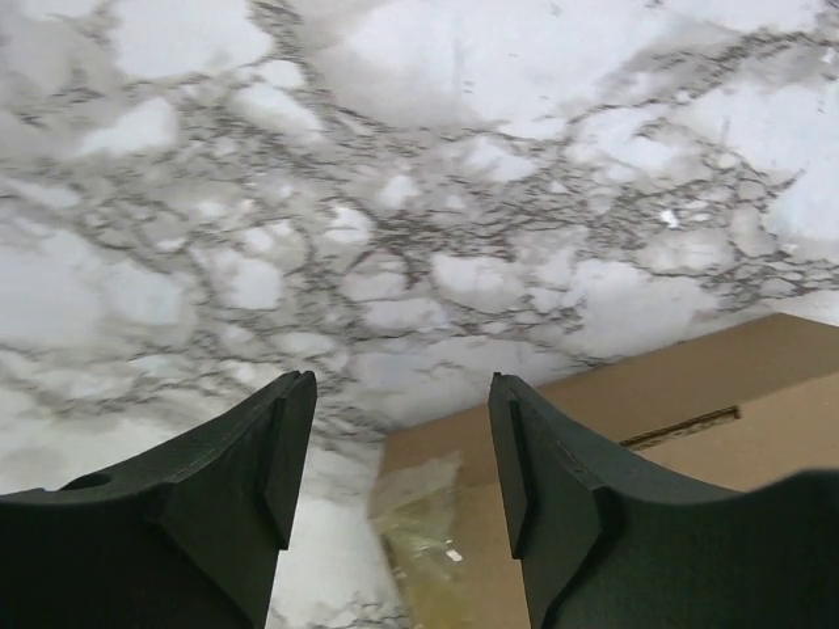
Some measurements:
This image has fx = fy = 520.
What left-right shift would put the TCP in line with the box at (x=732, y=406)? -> right by 0.105 metres
